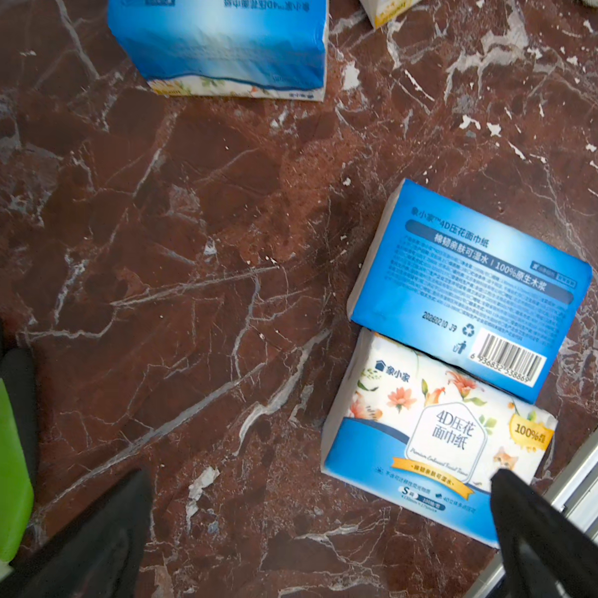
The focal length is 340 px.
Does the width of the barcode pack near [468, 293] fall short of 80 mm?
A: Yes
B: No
B
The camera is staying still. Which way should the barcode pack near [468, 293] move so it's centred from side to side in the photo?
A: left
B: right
A
